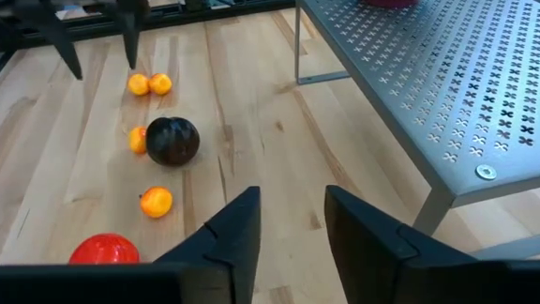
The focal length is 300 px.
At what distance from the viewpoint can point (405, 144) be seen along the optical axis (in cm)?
19.0

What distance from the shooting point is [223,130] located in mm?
404

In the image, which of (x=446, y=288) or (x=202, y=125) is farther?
(x=202, y=125)

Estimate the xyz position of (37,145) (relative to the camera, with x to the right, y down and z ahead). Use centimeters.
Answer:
(-31.3, -0.8, 40.3)

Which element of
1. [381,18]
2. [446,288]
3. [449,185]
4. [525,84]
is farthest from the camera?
[381,18]

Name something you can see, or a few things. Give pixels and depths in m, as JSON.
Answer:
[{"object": "grey metal rack", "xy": [459, 86], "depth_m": 0.217}]

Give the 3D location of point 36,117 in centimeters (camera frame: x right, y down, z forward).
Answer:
(-34.9, -5.1, 44.7)

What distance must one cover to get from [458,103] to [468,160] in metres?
0.054

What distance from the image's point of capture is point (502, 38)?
262mm

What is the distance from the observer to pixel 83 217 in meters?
0.320

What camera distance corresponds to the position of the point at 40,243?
0.302 metres

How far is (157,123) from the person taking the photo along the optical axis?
1.106 feet

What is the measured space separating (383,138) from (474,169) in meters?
0.218

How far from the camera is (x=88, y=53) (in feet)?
1.924

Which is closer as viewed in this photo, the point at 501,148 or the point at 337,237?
the point at 337,237

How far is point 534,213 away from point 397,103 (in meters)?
0.216

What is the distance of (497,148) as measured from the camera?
0.173 m

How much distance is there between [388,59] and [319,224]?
164 mm
